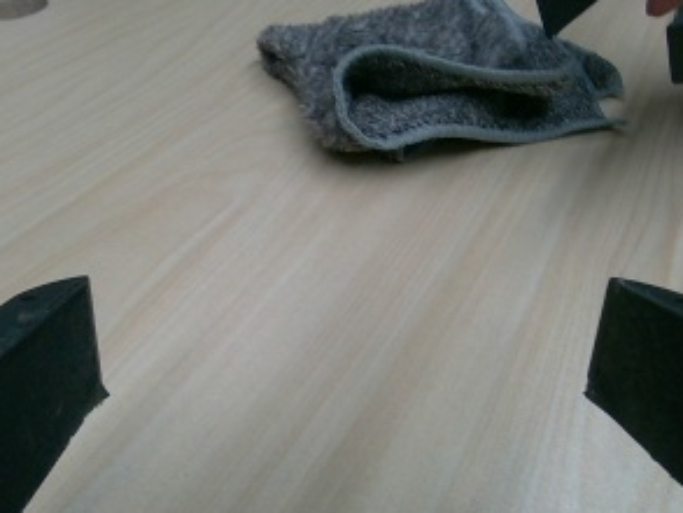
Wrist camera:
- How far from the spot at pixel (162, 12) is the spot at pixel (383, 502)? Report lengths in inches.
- 14 inches
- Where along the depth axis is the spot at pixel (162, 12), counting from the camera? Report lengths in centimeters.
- 35 centimeters
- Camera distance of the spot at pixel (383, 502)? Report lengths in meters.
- 0.13 meters
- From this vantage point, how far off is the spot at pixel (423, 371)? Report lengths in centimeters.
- 16 centimeters
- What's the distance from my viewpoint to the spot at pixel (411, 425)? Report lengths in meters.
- 0.15 meters
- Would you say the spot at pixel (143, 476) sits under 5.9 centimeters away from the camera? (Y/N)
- N
